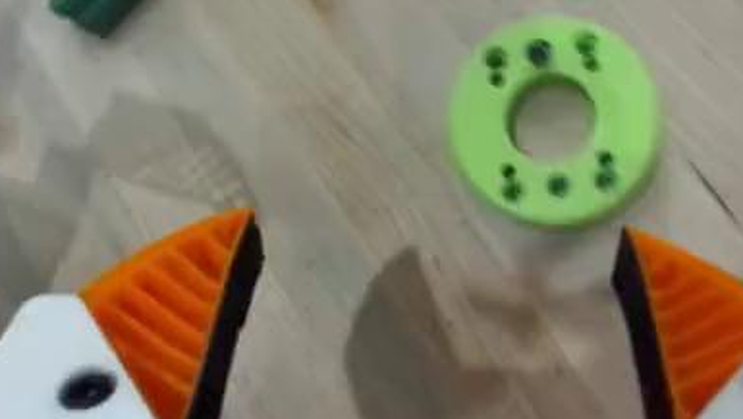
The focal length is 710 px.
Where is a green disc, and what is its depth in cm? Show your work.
Pixel: (552, 120)
Edges: (450, 121), (660, 121)
Span in the image = 660 - 450 = 210 px
Physical span: about 8.9 cm
Distance from the camera = focal length * physical span / span in the image = 710 * 8.9 / 210 = 30.1 cm
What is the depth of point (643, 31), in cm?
32.1
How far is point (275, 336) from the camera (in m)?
0.336
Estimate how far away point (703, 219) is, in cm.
30.3
